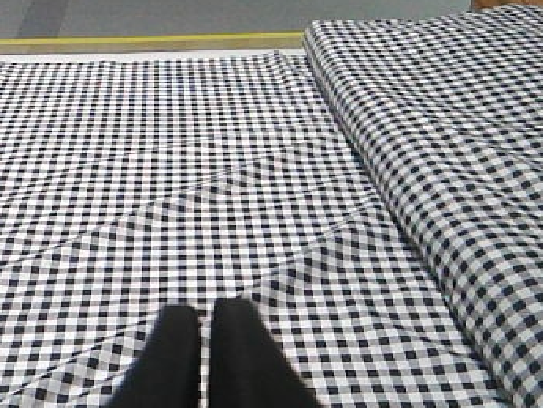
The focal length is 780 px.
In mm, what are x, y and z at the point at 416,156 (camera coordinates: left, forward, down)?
(-176, 967, -58)

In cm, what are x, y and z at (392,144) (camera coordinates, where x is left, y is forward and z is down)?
(-15.4, 100.7, -7.7)

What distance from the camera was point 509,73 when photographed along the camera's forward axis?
1.171m

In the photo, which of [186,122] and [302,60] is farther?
[302,60]

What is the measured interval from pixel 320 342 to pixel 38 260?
337 mm

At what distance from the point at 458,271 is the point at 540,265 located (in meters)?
0.079

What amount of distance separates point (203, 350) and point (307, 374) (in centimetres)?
66.3

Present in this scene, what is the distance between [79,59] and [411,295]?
85.9 cm

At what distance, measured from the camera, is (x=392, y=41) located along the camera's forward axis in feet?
4.328

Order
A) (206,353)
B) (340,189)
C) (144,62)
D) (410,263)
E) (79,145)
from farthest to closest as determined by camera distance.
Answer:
(144,62) → (79,145) → (340,189) → (410,263) → (206,353)

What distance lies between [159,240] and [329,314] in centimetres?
22.9

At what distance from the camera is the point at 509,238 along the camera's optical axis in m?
0.804

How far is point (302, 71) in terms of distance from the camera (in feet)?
4.587

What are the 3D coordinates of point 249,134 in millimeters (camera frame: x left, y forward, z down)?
(33, 1167, -104)

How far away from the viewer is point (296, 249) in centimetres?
91.5

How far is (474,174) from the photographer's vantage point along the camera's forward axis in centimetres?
92.2

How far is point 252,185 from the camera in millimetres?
1038

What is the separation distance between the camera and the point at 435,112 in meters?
1.073

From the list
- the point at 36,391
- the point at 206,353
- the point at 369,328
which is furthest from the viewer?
the point at 369,328

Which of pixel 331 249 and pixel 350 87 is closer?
pixel 331 249

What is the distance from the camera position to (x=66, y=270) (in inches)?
34.23

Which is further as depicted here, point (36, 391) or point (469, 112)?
point (469, 112)

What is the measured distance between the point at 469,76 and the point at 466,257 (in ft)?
1.512
